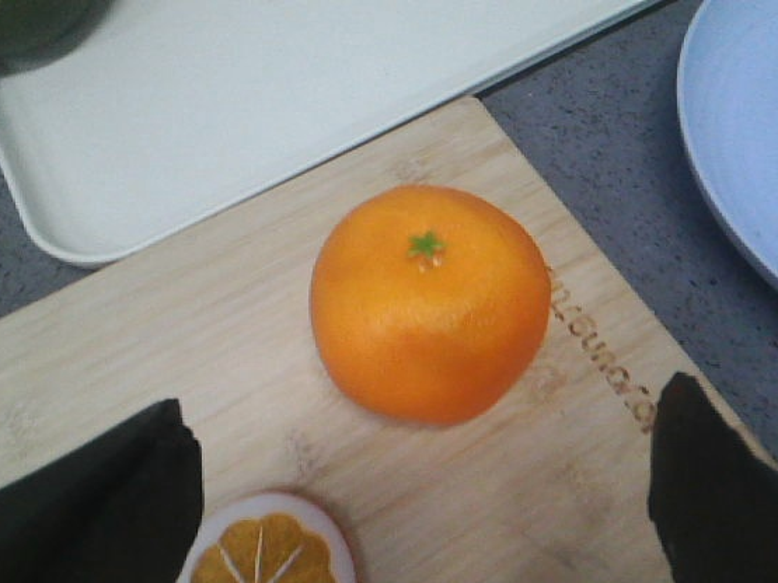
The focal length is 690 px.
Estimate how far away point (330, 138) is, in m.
0.29
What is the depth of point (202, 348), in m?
0.24
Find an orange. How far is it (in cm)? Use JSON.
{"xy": [431, 300], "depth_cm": 18.9}
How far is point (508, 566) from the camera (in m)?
0.21
